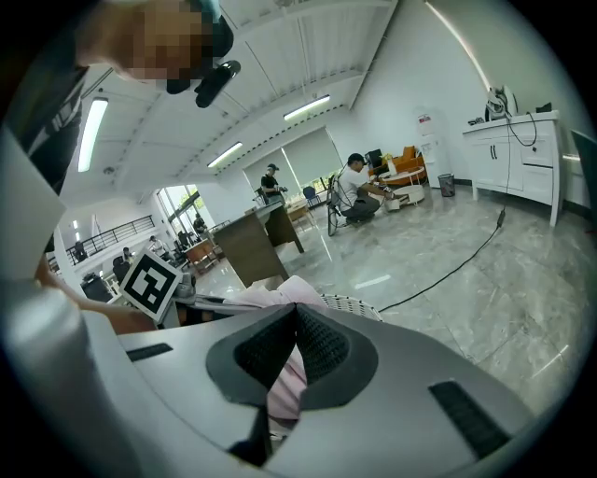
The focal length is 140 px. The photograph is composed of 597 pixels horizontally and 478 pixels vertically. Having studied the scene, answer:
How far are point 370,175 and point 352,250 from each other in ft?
10.68

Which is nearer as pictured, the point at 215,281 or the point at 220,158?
the point at 215,281

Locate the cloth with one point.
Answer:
[281, 298]

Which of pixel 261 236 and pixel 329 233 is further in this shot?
pixel 329 233

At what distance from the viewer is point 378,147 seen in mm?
3536

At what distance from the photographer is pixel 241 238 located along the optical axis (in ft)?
3.60

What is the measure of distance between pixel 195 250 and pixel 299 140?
4610mm

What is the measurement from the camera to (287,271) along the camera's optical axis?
160.3 centimetres

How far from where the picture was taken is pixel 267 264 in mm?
1154

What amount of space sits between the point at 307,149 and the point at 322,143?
550 millimetres

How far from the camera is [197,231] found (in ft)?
14.15

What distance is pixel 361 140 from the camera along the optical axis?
394.0cm

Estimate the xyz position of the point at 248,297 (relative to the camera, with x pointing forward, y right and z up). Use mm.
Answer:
(208, -81, -97)

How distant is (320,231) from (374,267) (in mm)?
1432

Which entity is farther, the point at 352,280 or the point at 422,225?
the point at 422,225

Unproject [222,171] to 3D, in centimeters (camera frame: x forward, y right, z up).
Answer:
(452.1, -279.6, 236.7)

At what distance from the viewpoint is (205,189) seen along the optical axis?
466.6cm

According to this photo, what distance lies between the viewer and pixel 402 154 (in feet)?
8.68
